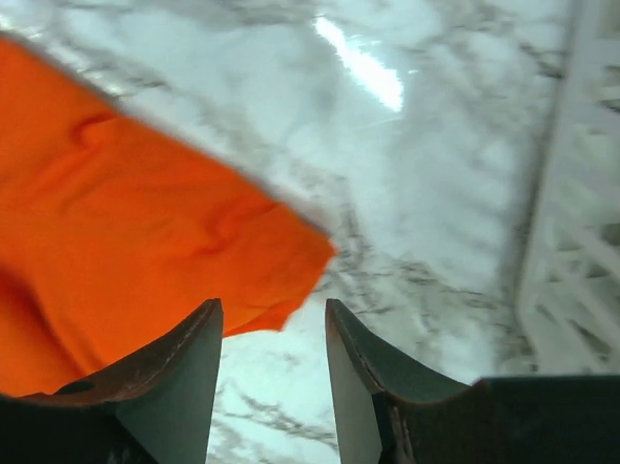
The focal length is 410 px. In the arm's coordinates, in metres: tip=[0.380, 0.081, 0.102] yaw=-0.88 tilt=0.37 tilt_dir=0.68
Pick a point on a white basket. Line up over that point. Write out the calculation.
White basket: pixel (571, 294)
Spot straight below the gripper: (276, 222)
Error right in the image: about 0.133 m
Error up in the image: about -0.017 m
Image right, in the arm's axes = (cos(yaw), sin(yaw)) = (cos(-0.88), sin(-0.88)) = (0.637, -0.771)
Image up, in the arm's axes = (-sin(yaw), cos(yaw)) = (0.771, 0.637)
Move = error right * image right + error up * image up = 0.133 * (0.637, -0.771) + (-0.017) * (0.771, 0.637) = (0.072, -0.113) m
Goal = tip + move = (0.380, 0.081) + (0.072, -0.113) = (0.452, -0.032) m
Distance to move = sqrt(0.072^2 + (-0.113)^2) = 0.134 m
Already lined up (within 0.02 m)? 0.134 >= 0.02, so no
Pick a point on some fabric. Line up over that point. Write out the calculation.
Fabric: pixel (96, 228)
Spot straight below the gripper: (276, 222)
Error right in the image: about -0.094 m
Error up in the image: about -0.001 m
Image right, in the arm's axes = (cos(yaw), sin(yaw)) = (cos(-0.88), sin(-0.88)) = (0.637, -0.771)
Image up, in the arm's axes = (-sin(yaw), cos(yaw)) = (0.771, 0.637)
Move = error right * image right + error up * image up = -0.094 * (0.637, -0.771) + (-0.001) * (0.771, 0.637) = (-0.061, 0.072) m
Goal = tip + move = (0.380, 0.081) + (-0.061, 0.072) = (0.319, 0.153) m
Distance to move = sqrt((-0.061)^2 + 0.072^2) = 0.094 m
Already lined up (within 0.02 m)? 0.094 >= 0.02, so no
